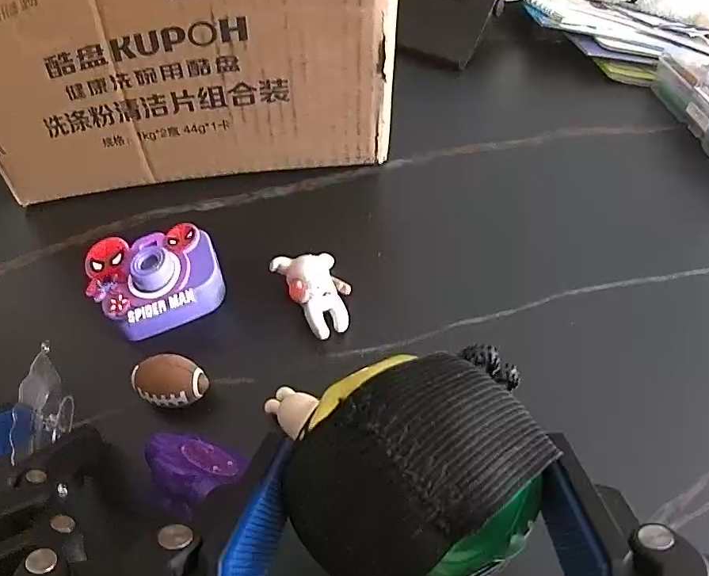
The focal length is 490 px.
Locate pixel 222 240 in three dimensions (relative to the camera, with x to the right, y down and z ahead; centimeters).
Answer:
(-6.5, -2.3, 23.2)

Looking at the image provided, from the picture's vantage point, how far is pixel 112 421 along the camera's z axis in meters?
0.177

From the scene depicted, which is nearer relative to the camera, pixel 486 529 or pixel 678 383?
pixel 486 529

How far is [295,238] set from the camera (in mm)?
231

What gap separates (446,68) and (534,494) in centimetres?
31.8

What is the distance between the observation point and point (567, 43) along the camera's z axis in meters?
0.373

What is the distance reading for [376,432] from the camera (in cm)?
9.0

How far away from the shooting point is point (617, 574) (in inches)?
2.35

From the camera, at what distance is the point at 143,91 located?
8.26 inches

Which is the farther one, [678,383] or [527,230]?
[527,230]

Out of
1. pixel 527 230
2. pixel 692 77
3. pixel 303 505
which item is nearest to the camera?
pixel 303 505

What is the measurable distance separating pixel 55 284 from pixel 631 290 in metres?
0.289

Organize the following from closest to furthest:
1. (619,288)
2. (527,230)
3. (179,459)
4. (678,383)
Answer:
(179,459) < (678,383) < (619,288) < (527,230)

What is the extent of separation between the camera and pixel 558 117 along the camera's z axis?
294 millimetres

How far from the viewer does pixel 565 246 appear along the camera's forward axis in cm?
22.2

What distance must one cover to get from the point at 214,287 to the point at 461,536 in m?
0.152

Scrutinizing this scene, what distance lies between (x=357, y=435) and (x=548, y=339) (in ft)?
0.424

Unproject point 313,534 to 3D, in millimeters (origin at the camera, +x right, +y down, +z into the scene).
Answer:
(-10, 51, 92)

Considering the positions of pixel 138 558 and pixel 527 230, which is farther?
pixel 527 230

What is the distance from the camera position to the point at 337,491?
0.090 meters

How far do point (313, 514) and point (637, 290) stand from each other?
0.189 metres

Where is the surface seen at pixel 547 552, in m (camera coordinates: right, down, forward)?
(0.064, 0.091, 0.139)

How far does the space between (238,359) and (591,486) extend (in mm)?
145
